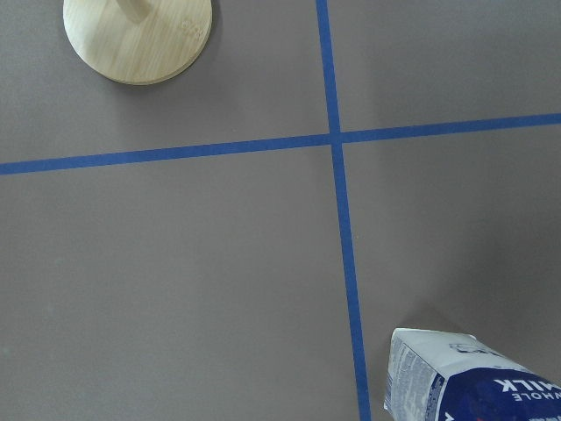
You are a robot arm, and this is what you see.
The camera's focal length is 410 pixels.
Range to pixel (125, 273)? 358 mm.
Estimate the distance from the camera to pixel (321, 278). 362 mm.
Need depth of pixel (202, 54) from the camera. 365 mm.
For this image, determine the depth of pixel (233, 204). 362 mm.
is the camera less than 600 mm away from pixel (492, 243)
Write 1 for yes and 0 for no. 1
